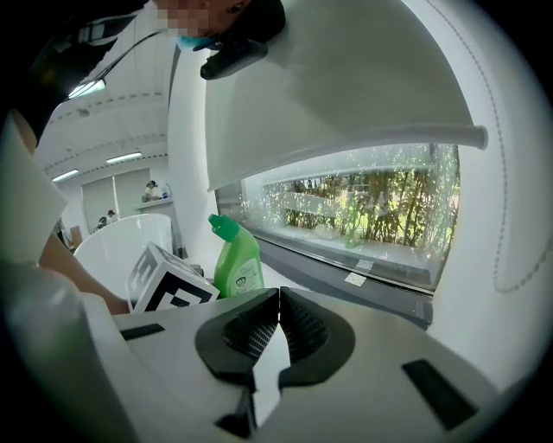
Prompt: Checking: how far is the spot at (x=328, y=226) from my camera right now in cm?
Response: 47.5 centimetres

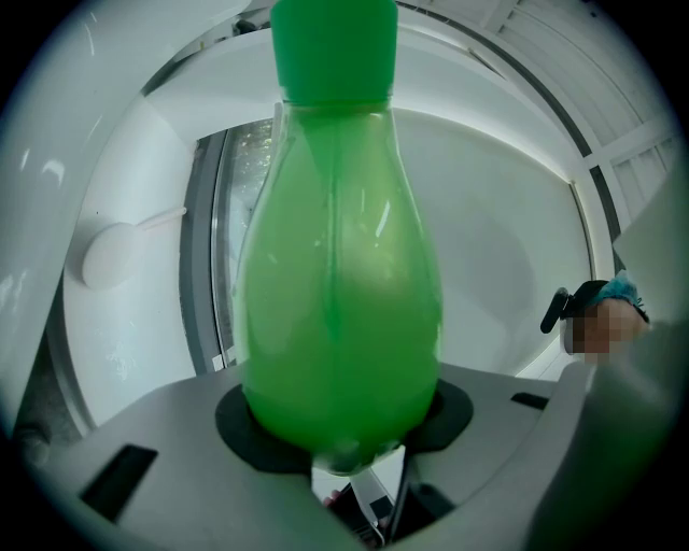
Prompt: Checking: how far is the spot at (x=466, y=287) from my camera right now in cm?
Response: 28.0 centimetres

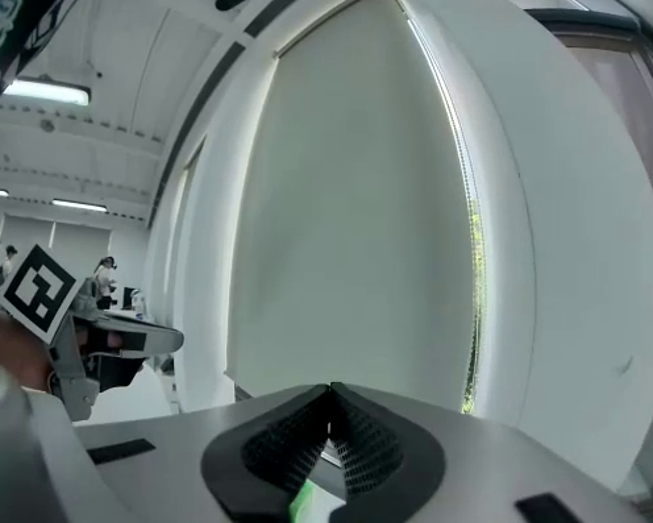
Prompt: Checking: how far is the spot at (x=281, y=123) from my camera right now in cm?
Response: 72.5 centimetres

